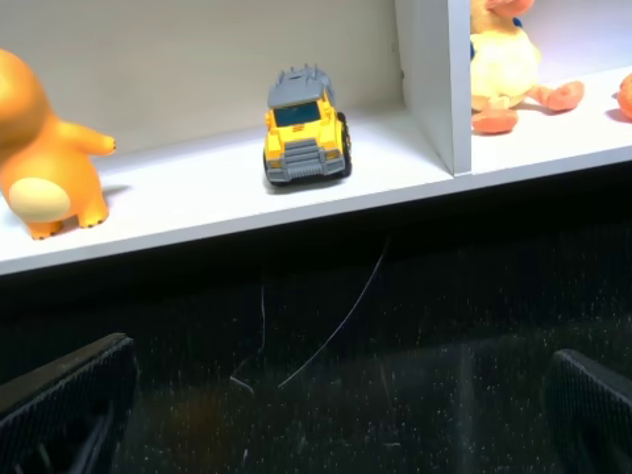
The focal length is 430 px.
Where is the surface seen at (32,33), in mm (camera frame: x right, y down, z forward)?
(-272, -195, 408)

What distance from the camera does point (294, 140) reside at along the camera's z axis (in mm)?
298

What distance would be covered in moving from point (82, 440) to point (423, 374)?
0.224 meters

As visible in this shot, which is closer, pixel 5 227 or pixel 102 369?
pixel 102 369

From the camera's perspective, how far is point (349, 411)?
259 mm

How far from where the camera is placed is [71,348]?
367 mm

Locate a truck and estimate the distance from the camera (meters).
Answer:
(306,125), 0.301 meters

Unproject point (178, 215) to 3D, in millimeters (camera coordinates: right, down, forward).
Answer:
(-104, -16, 324)

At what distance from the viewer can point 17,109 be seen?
279mm

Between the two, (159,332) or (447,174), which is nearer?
(447,174)

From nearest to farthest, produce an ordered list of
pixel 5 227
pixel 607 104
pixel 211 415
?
pixel 211 415 < pixel 607 104 < pixel 5 227

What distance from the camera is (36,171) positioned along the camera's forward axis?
30.5 centimetres

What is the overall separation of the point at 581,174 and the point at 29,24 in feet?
1.820

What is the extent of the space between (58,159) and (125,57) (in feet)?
0.533

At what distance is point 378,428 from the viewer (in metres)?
0.246

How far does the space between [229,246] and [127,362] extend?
35.9cm

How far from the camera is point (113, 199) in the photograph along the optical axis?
377mm

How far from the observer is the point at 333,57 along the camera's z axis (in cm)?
41.8
